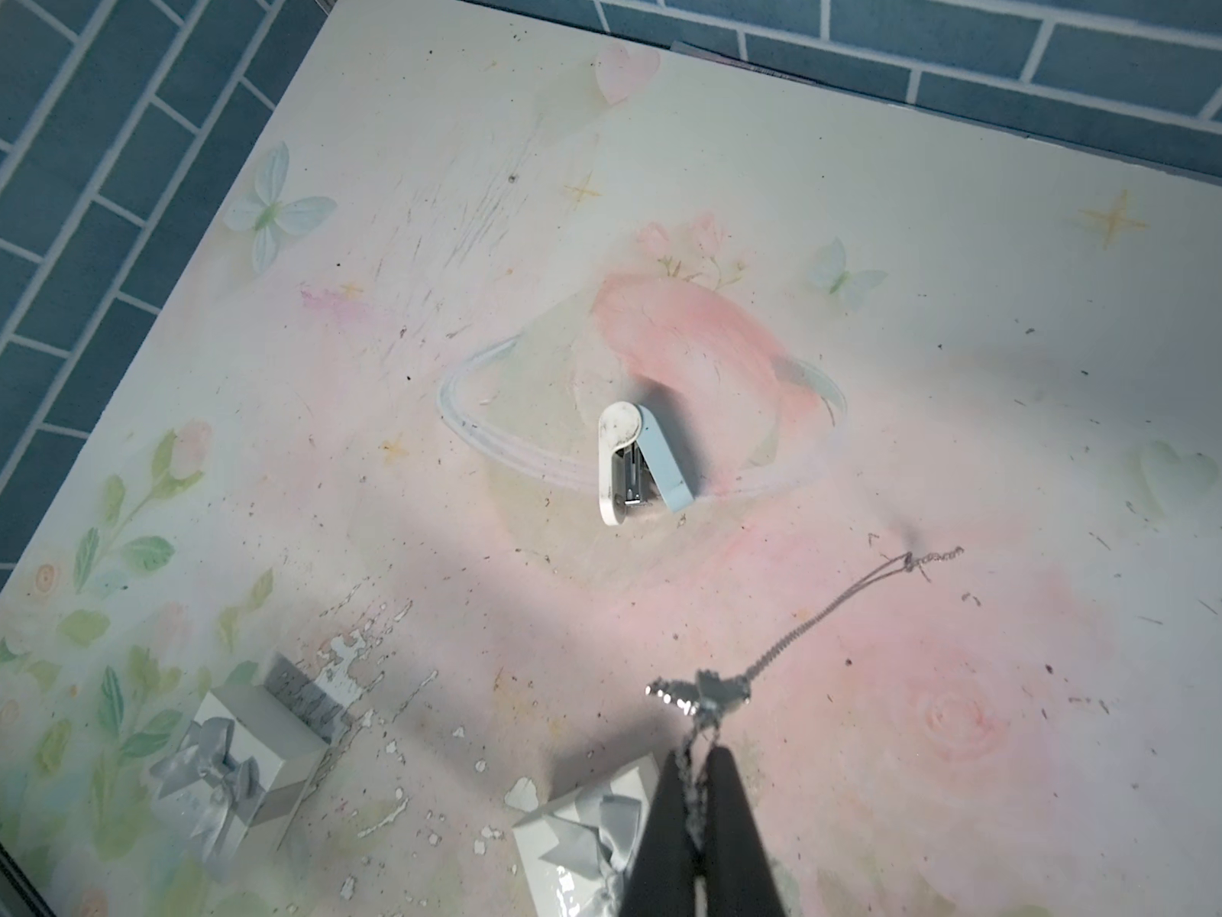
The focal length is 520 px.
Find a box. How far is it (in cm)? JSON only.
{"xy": [240, 769], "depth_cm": 30.1}
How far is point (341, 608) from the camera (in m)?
0.350
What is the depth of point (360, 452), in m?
0.373
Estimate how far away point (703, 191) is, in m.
0.354
